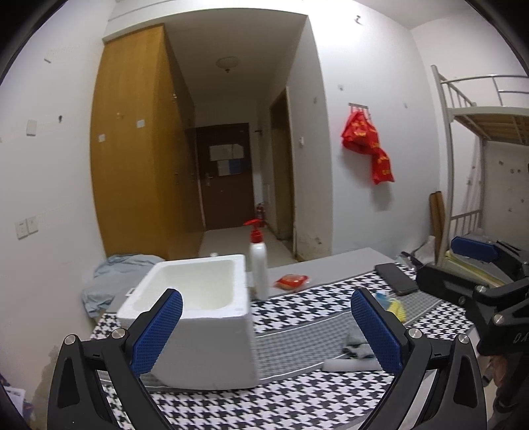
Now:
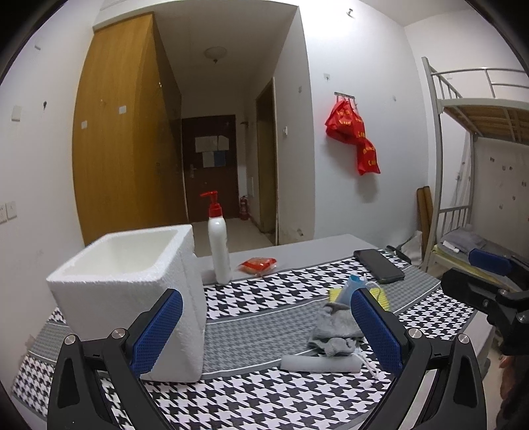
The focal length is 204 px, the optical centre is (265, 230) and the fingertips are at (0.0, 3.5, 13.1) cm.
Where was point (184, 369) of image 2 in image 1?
[249, 377]
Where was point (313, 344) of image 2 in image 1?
[346, 350]
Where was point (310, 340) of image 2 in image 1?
[344, 346]
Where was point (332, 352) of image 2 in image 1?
[362, 355]
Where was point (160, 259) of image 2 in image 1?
[236, 295]
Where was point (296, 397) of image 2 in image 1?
[336, 391]
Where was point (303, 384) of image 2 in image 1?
[340, 381]
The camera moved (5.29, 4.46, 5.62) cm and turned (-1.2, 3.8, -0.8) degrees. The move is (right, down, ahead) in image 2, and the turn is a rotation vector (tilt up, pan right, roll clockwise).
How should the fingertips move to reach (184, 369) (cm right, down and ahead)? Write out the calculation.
Same point in image 1: (249, 377)
Lens distortion: too large to triangulate
Estimated depth ≈ 18.3 cm
Right of the camera ≈ -9.5 cm
Down from the camera ≈ 16.3 cm
From the fingertips = (right, down, depth) - fingertips = (-9.5, 16.3, 18.3) - (0.0, 3.5, 13.1) = (-9.5, 12.8, 5.2) cm
Between the fingers? no
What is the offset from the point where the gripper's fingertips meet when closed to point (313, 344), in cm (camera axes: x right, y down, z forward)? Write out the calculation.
Same point in image 1: (346, 350)
Lens distortion: too large to triangulate
Estimated depth ≈ 25.4 cm
Right of the camera ≈ 6.8 cm
Down from the camera ≈ 16.4 cm
From the fingertips = (right, down, depth) - fingertips = (6.8, 16.4, 25.4) - (0.0, 3.5, 13.1) = (6.8, 12.9, 12.3) cm
Between the fingers? no
